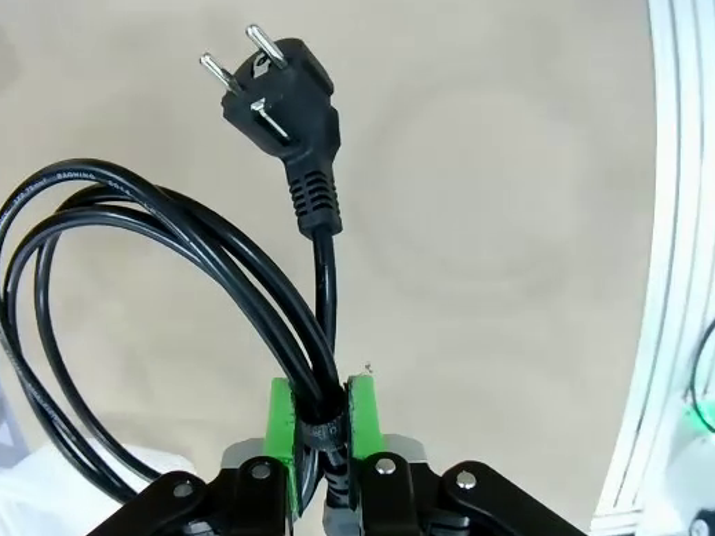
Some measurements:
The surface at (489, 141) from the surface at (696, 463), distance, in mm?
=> It comes to 502 mm.
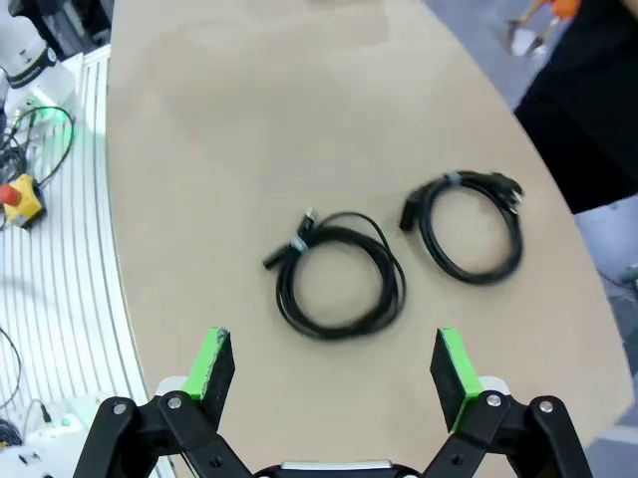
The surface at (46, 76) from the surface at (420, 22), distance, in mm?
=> It comes to 789 mm.
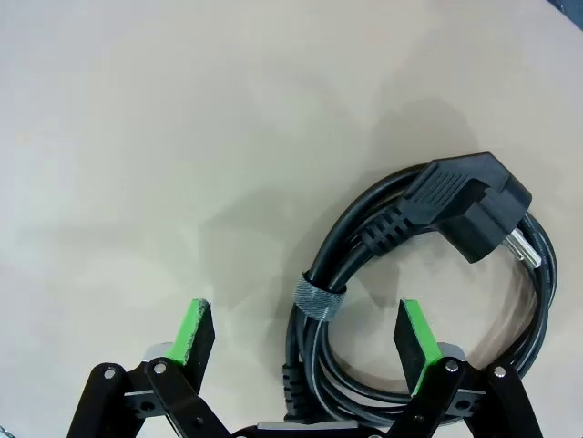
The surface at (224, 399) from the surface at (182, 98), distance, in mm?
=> It comes to 171 mm.
